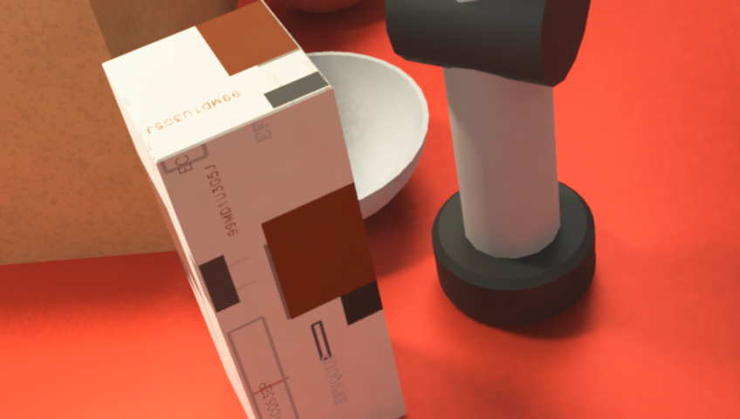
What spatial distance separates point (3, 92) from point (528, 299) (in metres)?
0.287

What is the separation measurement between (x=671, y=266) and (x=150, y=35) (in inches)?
12.15

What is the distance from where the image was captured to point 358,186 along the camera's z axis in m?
0.663

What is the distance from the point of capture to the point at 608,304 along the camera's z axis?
57.6 centimetres

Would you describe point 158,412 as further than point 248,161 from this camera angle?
Yes

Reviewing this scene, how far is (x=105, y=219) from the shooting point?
638 mm

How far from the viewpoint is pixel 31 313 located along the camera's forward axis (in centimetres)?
63.6

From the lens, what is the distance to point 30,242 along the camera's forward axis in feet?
2.143

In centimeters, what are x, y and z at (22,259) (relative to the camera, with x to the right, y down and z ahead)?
(-20.6, 3.0, 66.4)

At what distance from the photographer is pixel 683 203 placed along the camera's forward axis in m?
0.618

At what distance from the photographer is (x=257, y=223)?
0.429 m

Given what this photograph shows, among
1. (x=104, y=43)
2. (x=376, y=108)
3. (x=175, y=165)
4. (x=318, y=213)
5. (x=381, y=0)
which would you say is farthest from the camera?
(x=381, y=0)

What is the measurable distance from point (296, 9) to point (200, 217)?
401 millimetres

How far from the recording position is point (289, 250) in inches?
17.51

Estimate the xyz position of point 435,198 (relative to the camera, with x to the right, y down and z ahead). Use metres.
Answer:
(0.038, -0.006, 0.651)

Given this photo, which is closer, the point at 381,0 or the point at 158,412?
the point at 158,412

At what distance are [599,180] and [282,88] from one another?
28.5cm

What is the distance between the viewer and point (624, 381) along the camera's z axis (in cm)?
54.2

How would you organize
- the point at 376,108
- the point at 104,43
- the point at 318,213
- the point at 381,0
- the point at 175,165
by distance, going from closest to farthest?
1. the point at 175,165
2. the point at 318,213
3. the point at 104,43
4. the point at 376,108
5. the point at 381,0

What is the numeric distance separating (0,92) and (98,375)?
0.156m

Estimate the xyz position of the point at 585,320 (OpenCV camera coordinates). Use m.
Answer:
(0.110, 0.057, 0.571)

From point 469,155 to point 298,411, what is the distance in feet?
0.465
